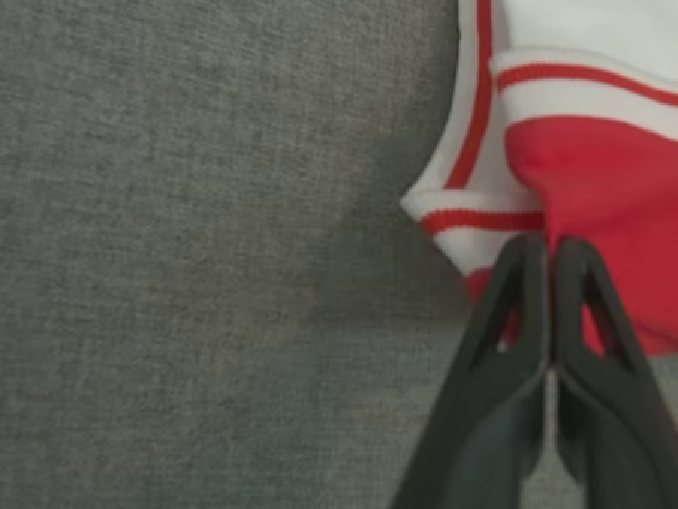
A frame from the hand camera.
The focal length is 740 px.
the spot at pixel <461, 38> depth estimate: 15.5 centimetres.
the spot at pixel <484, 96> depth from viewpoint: 14.7 centimetres.
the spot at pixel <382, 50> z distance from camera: 15.1 centimetres.
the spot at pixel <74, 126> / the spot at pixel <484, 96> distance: 7.4 centimetres.
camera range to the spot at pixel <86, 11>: 13.3 centimetres.
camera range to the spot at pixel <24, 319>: 12.8 centimetres.
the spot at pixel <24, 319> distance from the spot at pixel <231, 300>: 3.1 centimetres.
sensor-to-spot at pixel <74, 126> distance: 13.2 centimetres.
